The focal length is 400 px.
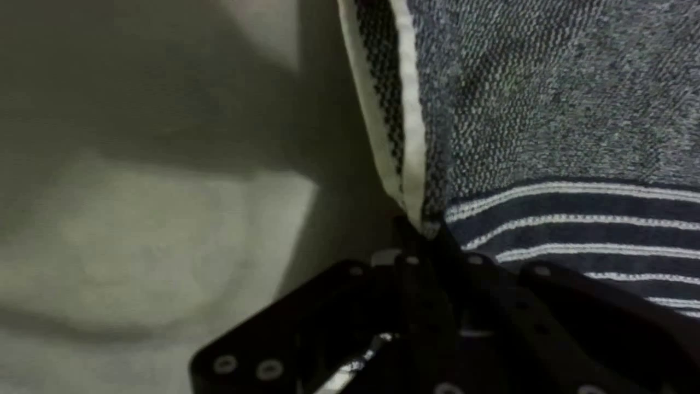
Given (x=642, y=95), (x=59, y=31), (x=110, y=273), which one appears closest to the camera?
(x=59, y=31)

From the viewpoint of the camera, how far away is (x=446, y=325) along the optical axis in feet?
0.297

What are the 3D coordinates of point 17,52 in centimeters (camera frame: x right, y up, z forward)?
(-13.5, 5.9, 16.2)

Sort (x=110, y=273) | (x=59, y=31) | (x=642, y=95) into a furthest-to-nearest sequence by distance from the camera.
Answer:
(x=642, y=95) > (x=110, y=273) > (x=59, y=31)

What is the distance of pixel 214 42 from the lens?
7.03 inches

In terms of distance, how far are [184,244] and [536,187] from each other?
189 mm

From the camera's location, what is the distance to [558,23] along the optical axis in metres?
0.200

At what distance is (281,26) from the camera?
18.4cm

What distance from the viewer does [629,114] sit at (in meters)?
0.227

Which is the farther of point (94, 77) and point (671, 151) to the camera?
point (671, 151)

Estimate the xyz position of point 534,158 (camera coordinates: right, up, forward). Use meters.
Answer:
(0.099, 0.022, 0.218)

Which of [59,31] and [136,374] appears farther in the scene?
[136,374]

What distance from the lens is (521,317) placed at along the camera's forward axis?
9.3cm

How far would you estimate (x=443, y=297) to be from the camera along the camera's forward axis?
10.1 centimetres

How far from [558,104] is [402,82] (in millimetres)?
119

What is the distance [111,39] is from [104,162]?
0.176 ft

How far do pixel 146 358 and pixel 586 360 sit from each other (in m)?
0.214

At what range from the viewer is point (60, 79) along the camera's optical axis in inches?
6.62

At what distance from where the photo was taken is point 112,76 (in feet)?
0.566

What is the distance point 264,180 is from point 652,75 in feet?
0.722

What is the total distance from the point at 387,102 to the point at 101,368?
0.200 meters

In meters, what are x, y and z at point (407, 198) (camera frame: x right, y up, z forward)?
(0.021, 0.000, 0.149)
